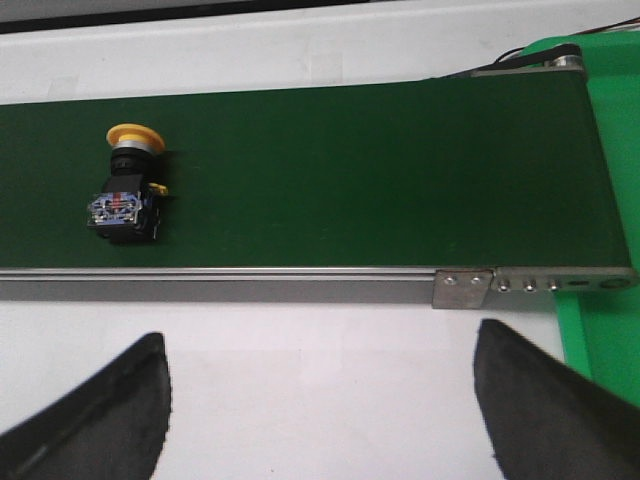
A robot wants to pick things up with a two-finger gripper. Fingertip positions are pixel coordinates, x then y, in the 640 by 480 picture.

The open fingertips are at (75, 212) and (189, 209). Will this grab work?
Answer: Yes

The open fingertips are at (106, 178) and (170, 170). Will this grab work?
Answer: Yes

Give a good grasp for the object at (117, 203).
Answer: [[92, 186], [187, 170]]

